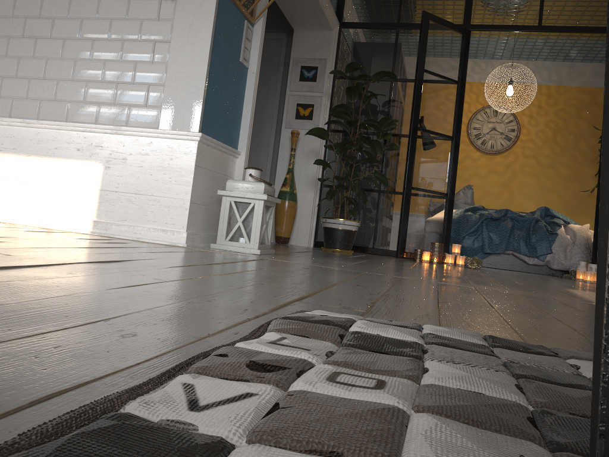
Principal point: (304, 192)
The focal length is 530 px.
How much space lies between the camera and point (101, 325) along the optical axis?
718 millimetres

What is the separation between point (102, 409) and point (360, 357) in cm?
30

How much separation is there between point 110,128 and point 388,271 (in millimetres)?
1674

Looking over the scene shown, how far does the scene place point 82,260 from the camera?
148 centimetres

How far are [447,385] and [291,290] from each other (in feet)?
2.82

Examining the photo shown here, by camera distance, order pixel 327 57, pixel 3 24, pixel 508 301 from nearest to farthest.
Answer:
pixel 508 301 → pixel 3 24 → pixel 327 57

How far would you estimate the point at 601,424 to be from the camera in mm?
256

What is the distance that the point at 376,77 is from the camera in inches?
185

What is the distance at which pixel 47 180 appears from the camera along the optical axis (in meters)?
2.95

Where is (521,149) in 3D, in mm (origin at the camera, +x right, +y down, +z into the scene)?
(3108, -613, 7524)

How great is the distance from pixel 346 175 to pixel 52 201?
95.7 inches

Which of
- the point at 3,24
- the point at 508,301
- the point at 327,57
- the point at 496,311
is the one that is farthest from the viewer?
the point at 327,57

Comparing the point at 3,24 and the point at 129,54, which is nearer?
the point at 129,54

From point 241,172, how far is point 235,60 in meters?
0.68

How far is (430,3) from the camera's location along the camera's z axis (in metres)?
5.35

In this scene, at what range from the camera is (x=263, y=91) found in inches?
234

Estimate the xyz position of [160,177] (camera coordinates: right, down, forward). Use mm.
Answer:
(-764, -82, 2787)

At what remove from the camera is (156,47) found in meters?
2.84

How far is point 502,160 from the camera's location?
7.57 meters

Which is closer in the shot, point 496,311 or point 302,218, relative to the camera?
point 496,311

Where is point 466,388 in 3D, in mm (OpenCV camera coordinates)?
(157, 190, 510)

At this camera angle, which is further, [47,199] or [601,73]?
[601,73]

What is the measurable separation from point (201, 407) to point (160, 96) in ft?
8.57
